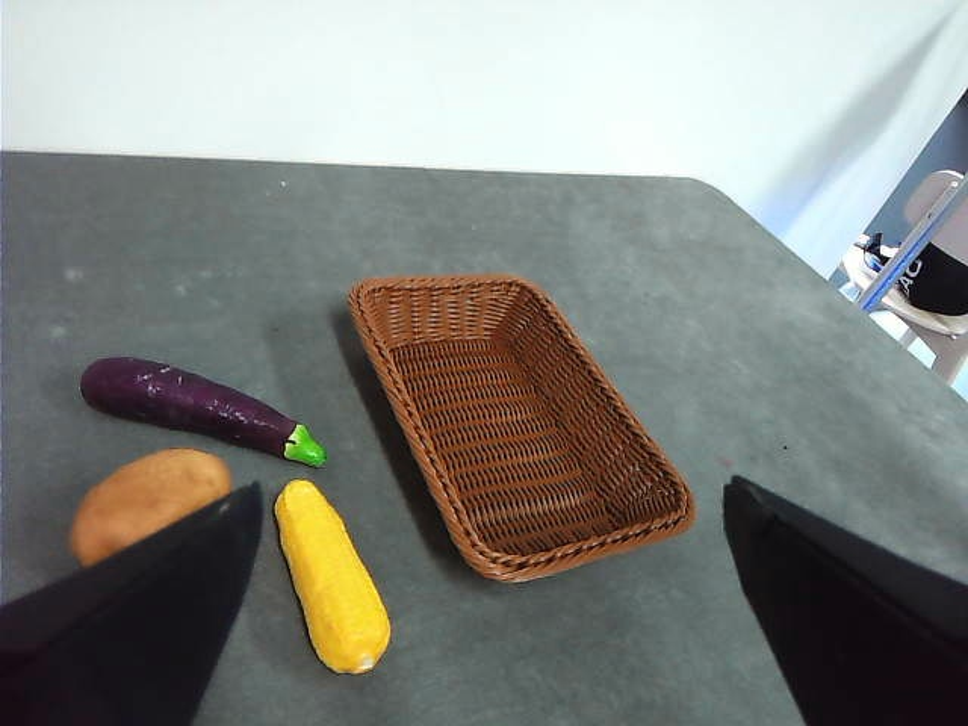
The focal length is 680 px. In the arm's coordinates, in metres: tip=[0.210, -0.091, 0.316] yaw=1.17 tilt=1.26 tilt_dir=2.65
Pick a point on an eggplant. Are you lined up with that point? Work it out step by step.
Eggplant: pixel (191, 403)
Going straight down, the gripper lands: below the image
Gap right in the image ≈ -0.138 m
Gap up in the image ≈ 0.265 m
Image right, in the arm's axes = (cos(yaw), sin(yaw)) = (cos(1.17), sin(1.17)) = (0.390, 0.921)
Image up, in the arm's axes = (-sin(yaw), cos(yaw)) = (-0.921, 0.390)
Move = gap right × image right + gap up × image up = -0.138 × (0.390, 0.921) + 0.265 × (-0.921, 0.390) = (-0.298, -0.024) m
Goal = tip + move = (0.210, -0.091) + (-0.298, -0.024) = (-0.088, -0.115) m
Distance to move = √((-0.298)² + (-0.024)²) = 0.299 m
Lined up (within 0.02 m)? 0.299 ≥ 0.02, so no
